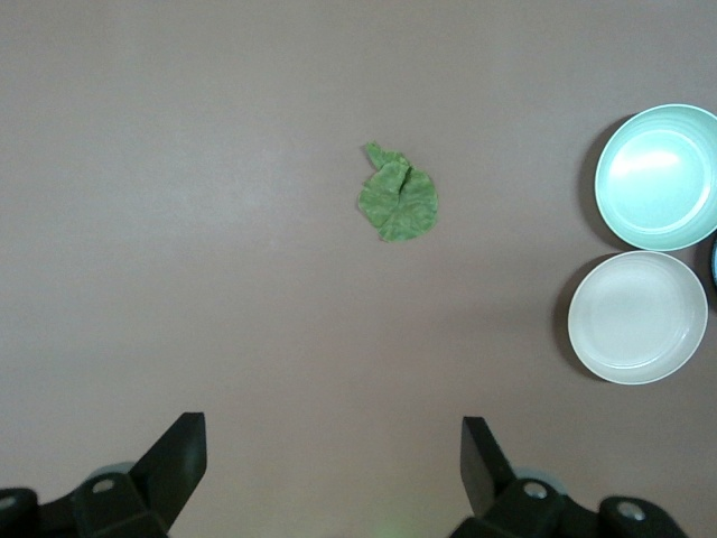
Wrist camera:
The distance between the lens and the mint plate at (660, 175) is 608 mm.
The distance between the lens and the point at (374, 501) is 693 mm.
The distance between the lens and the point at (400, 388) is 666 mm.
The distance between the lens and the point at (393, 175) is 608 mm.
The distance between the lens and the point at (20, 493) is 101 mm.
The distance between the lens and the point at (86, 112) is 618 mm.
